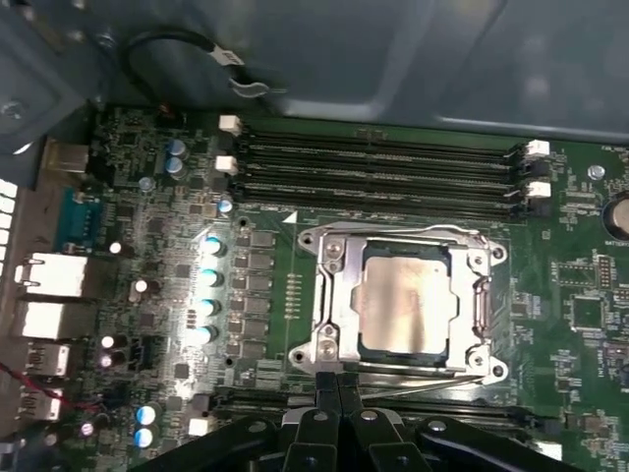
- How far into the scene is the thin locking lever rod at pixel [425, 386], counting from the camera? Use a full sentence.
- The thin locking lever rod at pixel [425, 386] is at a depth of 0.179 m.
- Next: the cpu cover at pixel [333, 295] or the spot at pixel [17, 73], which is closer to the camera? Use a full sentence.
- Comparing how far the cpu cover at pixel [333, 295] and the spot at pixel [17, 73] are from the camera, the nearer is the spot at pixel [17, 73].
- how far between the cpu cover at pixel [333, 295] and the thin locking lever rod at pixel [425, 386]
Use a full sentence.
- The distance of the cpu cover at pixel [333, 295] from the thin locking lever rod at pixel [425, 386] is about 0.059 m.
